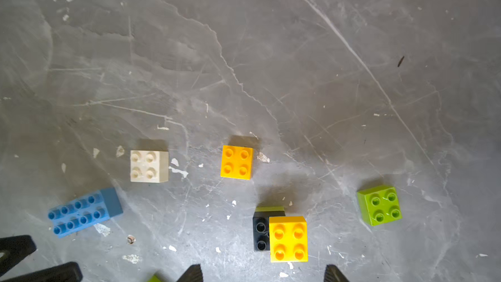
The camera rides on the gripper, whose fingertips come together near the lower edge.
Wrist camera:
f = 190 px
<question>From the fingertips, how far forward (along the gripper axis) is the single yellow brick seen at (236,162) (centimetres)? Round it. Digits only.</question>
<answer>11</answer>
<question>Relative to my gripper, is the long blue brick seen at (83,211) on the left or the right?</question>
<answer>left</answer>
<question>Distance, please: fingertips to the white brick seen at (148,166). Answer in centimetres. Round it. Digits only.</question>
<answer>17</answer>
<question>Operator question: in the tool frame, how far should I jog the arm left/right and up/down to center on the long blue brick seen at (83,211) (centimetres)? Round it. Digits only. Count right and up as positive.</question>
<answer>[-19, -4]</answer>
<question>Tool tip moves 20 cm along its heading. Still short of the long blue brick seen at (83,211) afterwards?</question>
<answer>No</answer>
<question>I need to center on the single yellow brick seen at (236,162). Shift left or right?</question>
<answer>left</answer>
